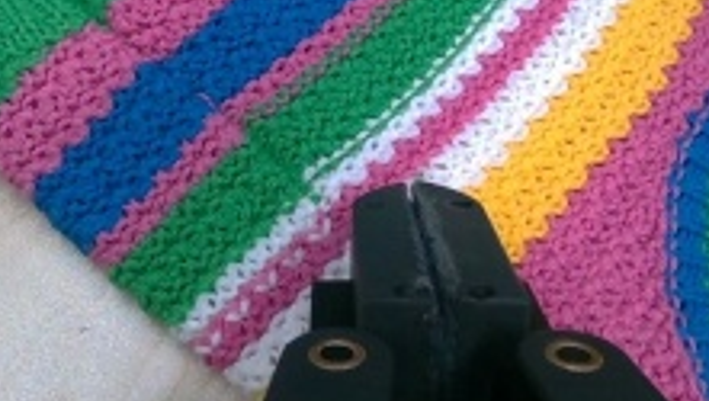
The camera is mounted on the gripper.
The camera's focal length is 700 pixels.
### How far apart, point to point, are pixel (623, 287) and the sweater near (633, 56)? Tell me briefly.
The Euclidean distance from pixel (623, 287) to the sweater near (633, 56) measures 45 mm.

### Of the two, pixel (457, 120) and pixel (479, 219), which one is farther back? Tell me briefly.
Of pixel (457, 120) and pixel (479, 219), the one with the larger depth is pixel (457, 120).

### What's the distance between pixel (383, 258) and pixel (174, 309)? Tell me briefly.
The distance separating pixel (383, 258) and pixel (174, 309) is roughly 43 mm.

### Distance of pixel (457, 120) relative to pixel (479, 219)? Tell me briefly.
The direct distance between pixel (479, 219) and pixel (457, 120) works out to 38 mm.

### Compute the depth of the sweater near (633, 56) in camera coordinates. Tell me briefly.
Seen from the camera, the sweater near (633, 56) lies at a depth of 130 mm.

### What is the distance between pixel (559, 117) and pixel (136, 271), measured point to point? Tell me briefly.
From pixel (559, 117) to pixel (136, 271) it is 77 mm.

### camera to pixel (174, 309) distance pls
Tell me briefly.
The distance from the camera to pixel (174, 309) is 109 mm.

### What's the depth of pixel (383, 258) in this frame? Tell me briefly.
In this image, the depth of pixel (383, 258) is roughly 83 mm.

